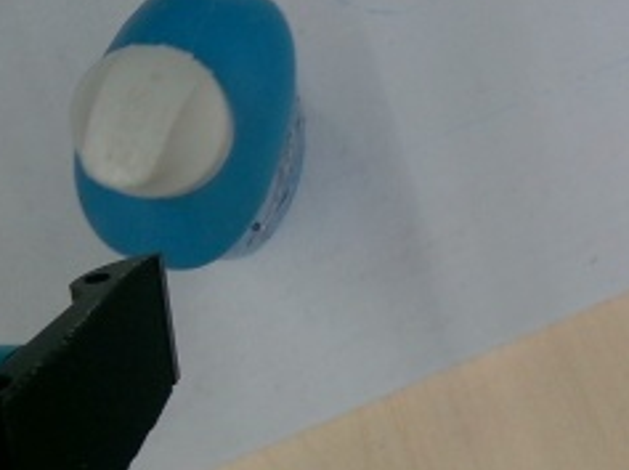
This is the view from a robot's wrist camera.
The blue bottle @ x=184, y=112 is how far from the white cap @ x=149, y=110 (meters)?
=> 0.007m.
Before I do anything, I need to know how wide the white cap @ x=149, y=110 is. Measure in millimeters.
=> 31mm.
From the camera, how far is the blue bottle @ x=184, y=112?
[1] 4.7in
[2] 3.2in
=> 1
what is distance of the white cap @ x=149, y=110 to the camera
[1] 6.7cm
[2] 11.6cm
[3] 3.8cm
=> 2
